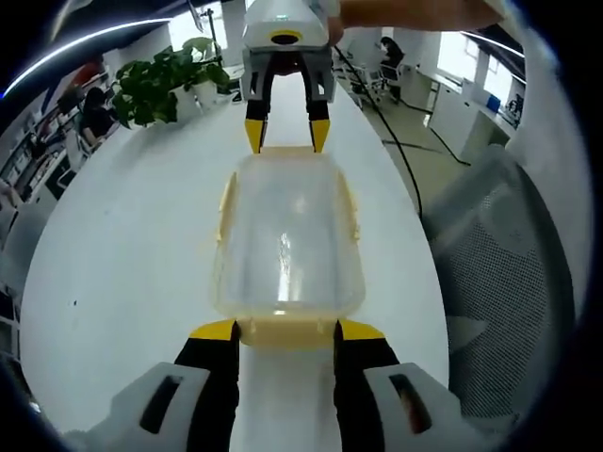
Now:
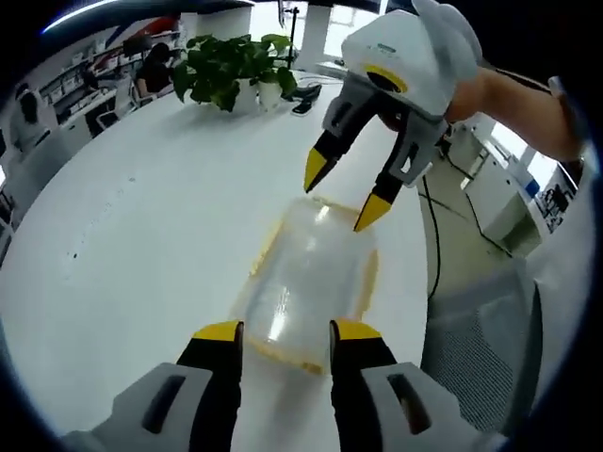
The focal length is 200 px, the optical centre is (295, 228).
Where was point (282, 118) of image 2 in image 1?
[225, 110]
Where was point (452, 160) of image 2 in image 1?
[407, 102]
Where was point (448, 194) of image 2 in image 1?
[414, 135]
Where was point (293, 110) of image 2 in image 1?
[233, 100]
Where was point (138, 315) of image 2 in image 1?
[144, 332]
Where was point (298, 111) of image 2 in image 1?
[238, 99]
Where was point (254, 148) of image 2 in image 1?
[206, 143]
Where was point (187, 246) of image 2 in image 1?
[168, 248]
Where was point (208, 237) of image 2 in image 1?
[185, 232]
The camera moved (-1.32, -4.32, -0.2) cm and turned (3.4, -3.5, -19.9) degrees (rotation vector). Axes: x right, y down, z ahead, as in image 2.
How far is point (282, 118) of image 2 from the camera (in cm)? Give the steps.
In image 1: (225, 110)
Lens distortion: too large to triangulate
Depth: about 53.4 cm
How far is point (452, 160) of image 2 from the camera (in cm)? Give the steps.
In image 1: (407, 102)
Lens distortion: too large to triangulate
Depth: about 247.2 cm
